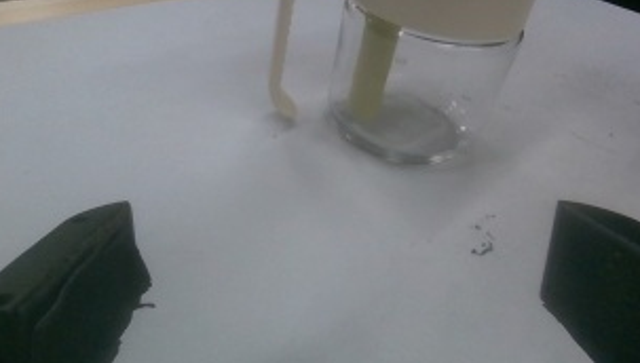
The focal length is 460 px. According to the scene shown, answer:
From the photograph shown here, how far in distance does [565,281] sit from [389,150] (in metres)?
0.155

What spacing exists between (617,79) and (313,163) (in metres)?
0.276

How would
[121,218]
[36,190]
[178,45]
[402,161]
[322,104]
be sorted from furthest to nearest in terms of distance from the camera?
1. [178,45]
2. [322,104]
3. [402,161]
4. [36,190]
5. [121,218]

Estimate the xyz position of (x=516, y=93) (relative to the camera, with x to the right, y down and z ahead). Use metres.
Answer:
(0.133, -0.059, 0.319)

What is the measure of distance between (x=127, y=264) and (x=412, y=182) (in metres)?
0.170

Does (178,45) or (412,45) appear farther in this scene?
(178,45)

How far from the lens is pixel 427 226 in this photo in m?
0.207

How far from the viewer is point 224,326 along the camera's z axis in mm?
155

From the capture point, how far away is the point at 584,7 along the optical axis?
496mm

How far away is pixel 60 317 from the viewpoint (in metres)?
0.061

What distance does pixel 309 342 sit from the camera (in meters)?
0.155

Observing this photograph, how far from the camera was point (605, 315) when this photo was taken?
0.255ft

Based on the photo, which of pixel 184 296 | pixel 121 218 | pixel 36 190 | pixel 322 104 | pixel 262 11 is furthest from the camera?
pixel 262 11

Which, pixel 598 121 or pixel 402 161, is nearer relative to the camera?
pixel 402 161

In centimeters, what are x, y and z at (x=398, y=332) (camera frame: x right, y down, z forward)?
(2.8, 5.4, 16.4)

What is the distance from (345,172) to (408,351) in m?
0.096

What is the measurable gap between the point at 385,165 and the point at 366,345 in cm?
10.3

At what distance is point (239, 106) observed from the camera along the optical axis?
0.848ft

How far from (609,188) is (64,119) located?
28.7 centimetres

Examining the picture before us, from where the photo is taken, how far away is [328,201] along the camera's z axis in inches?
8.27

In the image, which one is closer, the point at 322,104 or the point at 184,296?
the point at 184,296

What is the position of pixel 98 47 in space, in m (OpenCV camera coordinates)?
(-0.143, -0.087, 0.287)

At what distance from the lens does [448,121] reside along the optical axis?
0.742 feet
